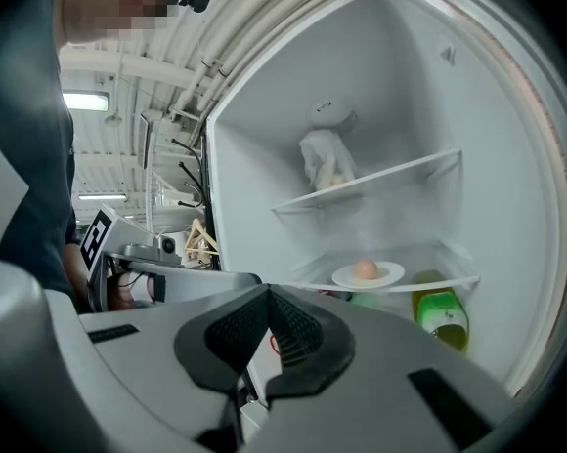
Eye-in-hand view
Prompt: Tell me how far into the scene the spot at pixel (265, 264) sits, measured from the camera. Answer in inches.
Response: Around 13.7 in

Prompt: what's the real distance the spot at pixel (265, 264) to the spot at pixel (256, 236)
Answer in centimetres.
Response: Around 6.9 cm

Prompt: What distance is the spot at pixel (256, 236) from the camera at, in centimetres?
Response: Around 34.1 cm

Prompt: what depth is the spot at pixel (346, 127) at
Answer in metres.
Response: Around 0.364 m

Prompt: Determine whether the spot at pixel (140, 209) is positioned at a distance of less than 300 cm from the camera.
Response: Yes

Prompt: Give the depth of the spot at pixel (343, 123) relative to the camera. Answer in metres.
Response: Around 0.342 m

